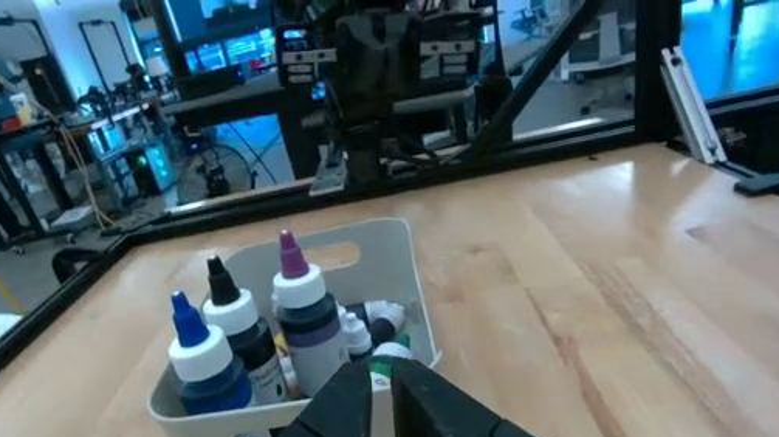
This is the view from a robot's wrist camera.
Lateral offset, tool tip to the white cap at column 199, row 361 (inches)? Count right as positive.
-2.7
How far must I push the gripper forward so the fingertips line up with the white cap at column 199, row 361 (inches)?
4.0
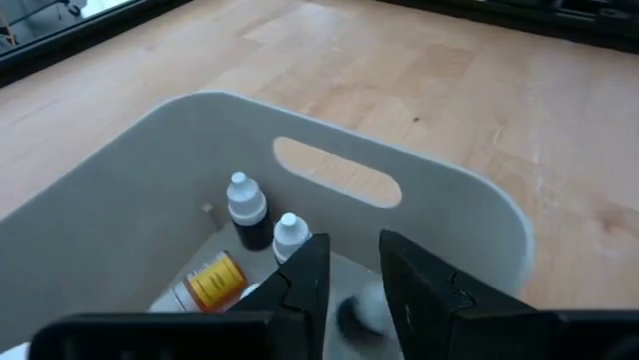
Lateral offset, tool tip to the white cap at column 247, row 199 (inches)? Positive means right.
-1.6
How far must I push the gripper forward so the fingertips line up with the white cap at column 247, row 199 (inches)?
1.2
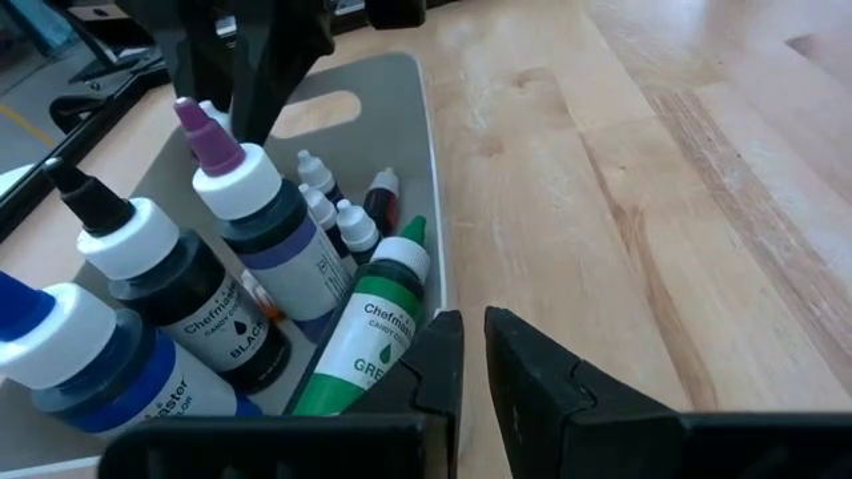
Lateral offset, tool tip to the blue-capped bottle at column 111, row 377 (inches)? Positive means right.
-4.0
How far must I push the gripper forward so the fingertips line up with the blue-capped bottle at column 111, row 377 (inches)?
0.2
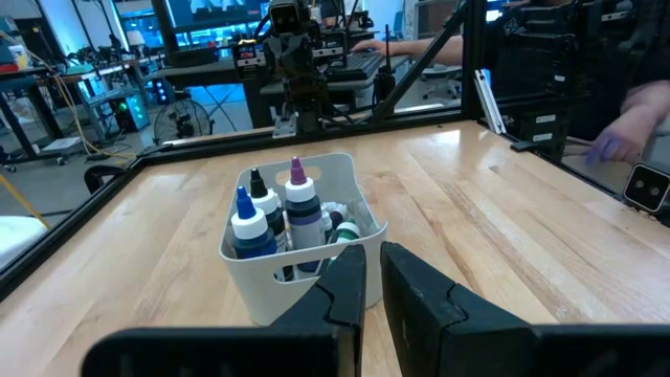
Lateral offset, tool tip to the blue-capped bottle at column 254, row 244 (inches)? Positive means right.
-3.0
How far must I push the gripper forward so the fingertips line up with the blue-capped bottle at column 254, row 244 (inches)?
5.6
